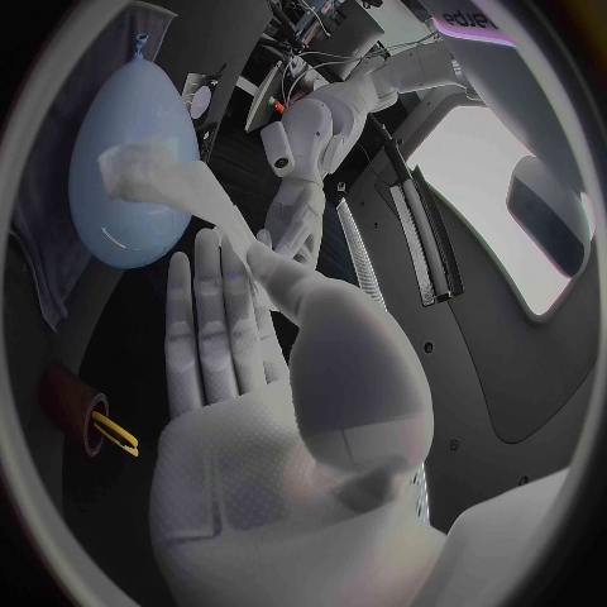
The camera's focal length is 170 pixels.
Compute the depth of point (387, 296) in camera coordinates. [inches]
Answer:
67.5 inches
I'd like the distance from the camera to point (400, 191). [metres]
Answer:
0.494 metres
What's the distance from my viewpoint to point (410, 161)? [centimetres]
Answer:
154.9 centimetres
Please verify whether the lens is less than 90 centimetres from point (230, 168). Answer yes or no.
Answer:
no
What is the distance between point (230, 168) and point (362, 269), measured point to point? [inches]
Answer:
71.1 inches
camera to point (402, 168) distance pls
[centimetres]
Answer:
46.8 centimetres
